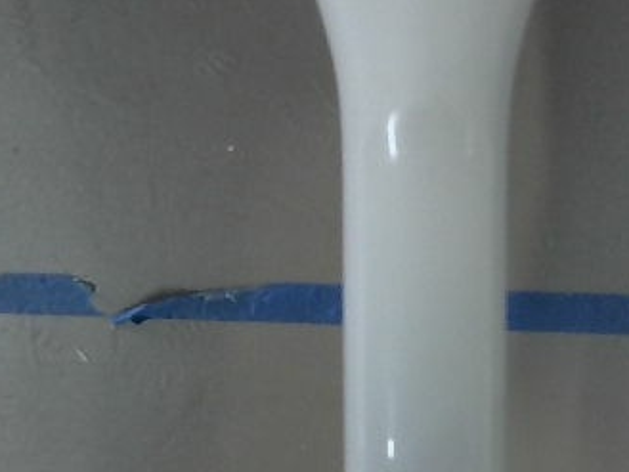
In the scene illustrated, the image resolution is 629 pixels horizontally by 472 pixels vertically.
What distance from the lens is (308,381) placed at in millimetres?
206

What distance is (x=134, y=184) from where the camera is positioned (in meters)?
0.192

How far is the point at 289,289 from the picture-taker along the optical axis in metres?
0.199

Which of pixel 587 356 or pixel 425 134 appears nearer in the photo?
pixel 425 134

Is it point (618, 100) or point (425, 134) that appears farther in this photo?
point (618, 100)

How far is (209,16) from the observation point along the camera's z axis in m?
0.180

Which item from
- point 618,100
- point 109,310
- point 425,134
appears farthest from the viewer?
point 109,310

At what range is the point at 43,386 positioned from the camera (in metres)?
0.209

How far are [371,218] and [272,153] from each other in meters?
0.068

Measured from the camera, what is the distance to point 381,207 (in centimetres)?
12.4

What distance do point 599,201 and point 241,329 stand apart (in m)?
0.084

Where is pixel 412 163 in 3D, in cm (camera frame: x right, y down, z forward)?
(1.3, -1.0, 12.2)

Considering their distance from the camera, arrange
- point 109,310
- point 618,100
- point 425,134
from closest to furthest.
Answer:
point 425,134
point 618,100
point 109,310

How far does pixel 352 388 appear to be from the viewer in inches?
5.07

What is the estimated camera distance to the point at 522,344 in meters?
0.200

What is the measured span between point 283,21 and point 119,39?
3.3cm

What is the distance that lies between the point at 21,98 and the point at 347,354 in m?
0.098

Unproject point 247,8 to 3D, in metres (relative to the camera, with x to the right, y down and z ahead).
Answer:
(-0.013, -0.045, 0.179)

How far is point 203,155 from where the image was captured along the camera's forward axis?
0.622 ft

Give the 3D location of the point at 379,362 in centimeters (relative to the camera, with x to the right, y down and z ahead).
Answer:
(0.9, 1.8, 12.5)

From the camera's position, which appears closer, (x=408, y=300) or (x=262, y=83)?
(x=408, y=300)

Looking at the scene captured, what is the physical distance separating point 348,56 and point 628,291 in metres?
0.102
